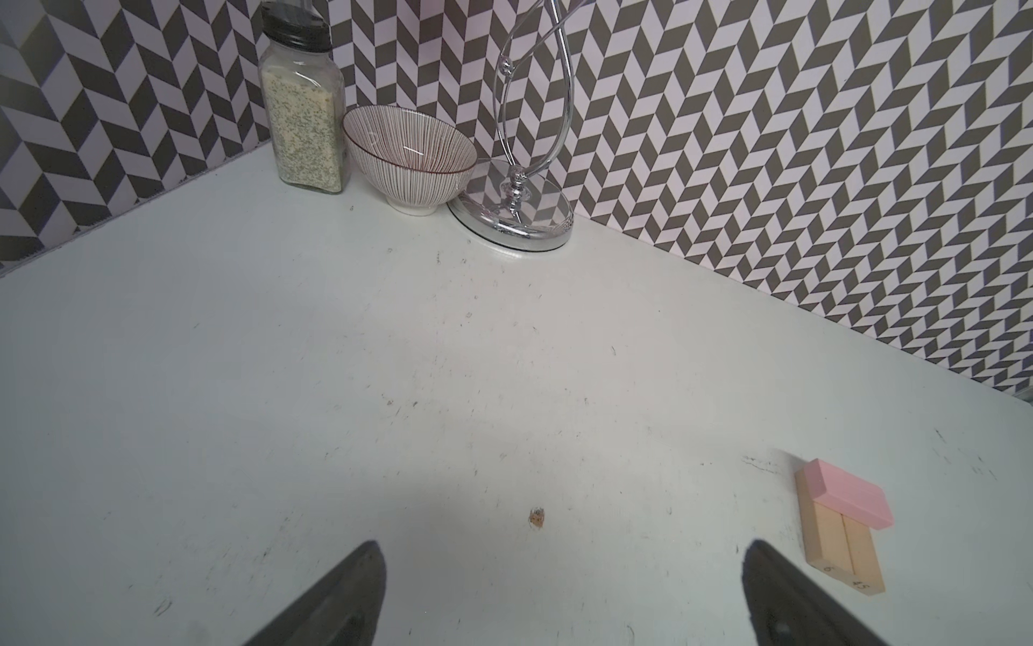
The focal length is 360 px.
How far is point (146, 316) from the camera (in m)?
0.217
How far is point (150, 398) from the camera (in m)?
0.191
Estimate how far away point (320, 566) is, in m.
0.170
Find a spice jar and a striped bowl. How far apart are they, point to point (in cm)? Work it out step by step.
Spice jar: at (303, 82), depth: about 27.6 cm
Striped bowl: at (414, 155), depth: about 38.2 cm
Gap across the image: about 4.5 cm
Depth gap = 38.2 - 27.6 = 10.6 cm
Straight-line distance = sqrt(gap across the image^2 + depth gap^2) = sqrt(4.5^2 + 10.6^2) = 11.5 cm
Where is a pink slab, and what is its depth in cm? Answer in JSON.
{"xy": [848, 494], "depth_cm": 28.0}
